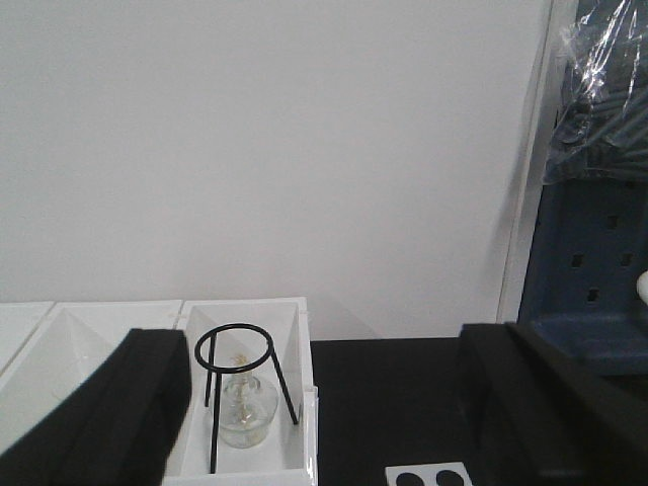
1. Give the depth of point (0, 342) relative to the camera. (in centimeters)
Approx. 59.7 cm
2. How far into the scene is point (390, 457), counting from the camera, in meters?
Approx. 0.558 m
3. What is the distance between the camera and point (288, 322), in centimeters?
Approx. 67.0 cm
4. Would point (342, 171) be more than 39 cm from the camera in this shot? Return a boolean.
True
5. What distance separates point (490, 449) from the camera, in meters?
Approx. 0.093 m
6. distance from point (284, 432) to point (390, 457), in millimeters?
Approx. 120 mm
